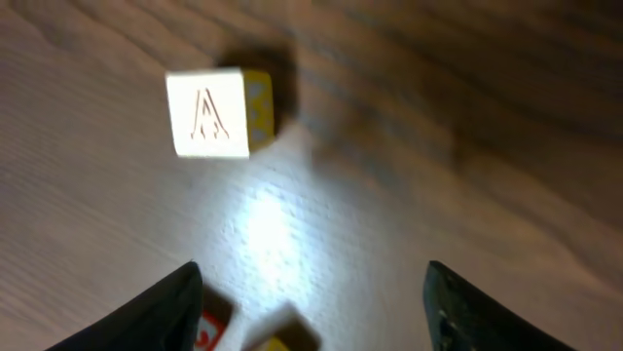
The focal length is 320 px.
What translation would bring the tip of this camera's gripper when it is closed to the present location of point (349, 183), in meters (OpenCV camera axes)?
(0.018, -0.031, 0.044)

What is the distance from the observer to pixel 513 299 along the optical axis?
135 mm

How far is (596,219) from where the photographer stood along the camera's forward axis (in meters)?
0.121

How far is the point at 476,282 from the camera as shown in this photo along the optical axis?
0.137 m

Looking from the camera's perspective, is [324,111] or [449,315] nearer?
[449,315]

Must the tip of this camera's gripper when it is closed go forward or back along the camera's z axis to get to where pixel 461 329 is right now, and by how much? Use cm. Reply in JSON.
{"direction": "back", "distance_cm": 1.9}

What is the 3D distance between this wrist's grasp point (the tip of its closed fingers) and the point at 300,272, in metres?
0.061

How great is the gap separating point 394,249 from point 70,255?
0.185m

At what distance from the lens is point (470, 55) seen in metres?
0.117

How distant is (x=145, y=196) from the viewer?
0.534 feet

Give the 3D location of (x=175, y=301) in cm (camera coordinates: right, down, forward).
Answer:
(-3.7, 3.6, 8.8)

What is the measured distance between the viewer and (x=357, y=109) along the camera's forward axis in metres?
0.130

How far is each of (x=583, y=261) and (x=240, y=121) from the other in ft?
0.477

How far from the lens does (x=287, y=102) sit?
136 millimetres

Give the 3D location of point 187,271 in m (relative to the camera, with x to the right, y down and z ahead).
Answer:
(-0.038, 0.030, 0.098)

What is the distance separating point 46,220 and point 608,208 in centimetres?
27.5

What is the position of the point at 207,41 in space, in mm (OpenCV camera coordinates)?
(-44, -57, 136)

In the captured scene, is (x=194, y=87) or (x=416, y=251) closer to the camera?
(x=194, y=87)

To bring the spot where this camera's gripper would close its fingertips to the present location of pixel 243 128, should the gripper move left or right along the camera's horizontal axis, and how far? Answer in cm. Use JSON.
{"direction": "left", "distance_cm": 2.3}

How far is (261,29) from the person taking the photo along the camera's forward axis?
130 mm

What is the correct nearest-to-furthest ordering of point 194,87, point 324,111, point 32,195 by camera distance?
point 194,87 < point 324,111 < point 32,195

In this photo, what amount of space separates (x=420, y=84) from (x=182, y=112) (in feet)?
0.297

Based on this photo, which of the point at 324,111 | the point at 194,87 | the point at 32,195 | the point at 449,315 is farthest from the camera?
the point at 32,195

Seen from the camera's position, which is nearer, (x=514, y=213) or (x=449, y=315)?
(x=449, y=315)

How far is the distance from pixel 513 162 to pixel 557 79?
3.3 cm

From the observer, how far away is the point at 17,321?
209 millimetres

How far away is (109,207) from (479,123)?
184mm
